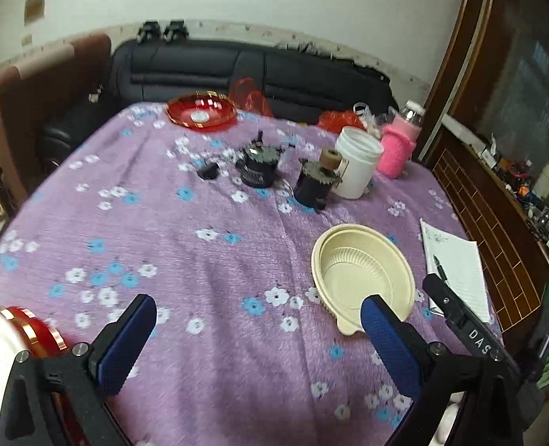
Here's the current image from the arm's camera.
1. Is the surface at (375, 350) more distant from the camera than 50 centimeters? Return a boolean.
False
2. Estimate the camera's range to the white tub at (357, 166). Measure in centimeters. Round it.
38
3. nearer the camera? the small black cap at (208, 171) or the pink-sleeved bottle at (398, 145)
small black cap
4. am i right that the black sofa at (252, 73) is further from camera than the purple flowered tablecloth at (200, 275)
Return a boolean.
True
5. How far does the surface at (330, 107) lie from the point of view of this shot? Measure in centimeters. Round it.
129
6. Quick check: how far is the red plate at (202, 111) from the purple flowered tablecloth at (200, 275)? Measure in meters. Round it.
0.45
